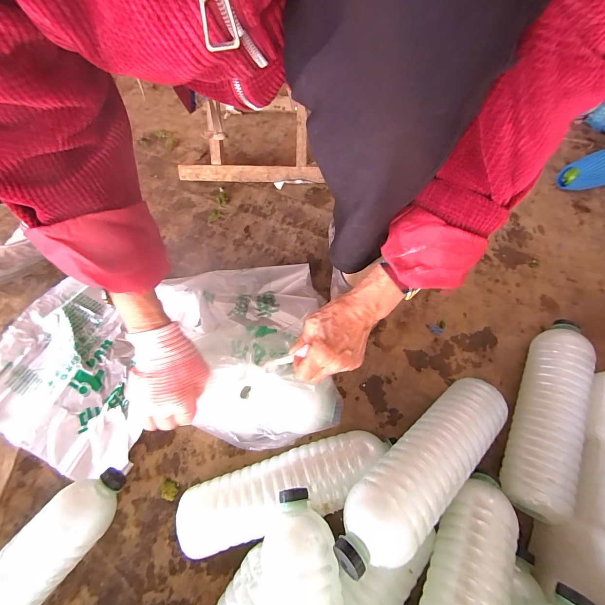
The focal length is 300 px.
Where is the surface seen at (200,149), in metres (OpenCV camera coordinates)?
(-0.220, -0.330, 0.640)

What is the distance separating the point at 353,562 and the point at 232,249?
45.8 cm

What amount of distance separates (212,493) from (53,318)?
38.2 centimetres

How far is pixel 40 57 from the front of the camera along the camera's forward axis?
0.19 m

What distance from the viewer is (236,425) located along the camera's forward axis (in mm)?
353

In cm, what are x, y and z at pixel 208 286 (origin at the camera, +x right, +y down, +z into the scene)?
(-14.9, -2.6, 46.9)

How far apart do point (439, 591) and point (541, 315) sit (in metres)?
0.40

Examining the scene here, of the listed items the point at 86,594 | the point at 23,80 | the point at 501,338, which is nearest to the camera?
the point at 23,80

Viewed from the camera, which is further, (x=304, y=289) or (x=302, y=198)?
(x=302, y=198)

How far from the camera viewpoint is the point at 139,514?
0.38m

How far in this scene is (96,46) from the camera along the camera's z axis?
0.18 meters

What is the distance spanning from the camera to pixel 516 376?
428 millimetres

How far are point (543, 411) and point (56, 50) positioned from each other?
572 millimetres

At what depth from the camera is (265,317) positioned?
47.1cm

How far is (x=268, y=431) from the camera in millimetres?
354

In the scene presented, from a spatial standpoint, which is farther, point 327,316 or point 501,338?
point 501,338

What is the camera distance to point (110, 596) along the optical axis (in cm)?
34.4

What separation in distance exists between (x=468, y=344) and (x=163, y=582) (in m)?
0.51

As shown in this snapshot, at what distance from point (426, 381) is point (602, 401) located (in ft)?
0.65

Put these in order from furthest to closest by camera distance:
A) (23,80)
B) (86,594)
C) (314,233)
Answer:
(314,233) → (86,594) → (23,80)

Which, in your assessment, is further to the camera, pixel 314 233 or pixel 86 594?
pixel 314 233

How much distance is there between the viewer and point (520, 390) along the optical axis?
409 millimetres

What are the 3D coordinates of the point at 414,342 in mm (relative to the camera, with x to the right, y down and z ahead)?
(173, 62, 457)
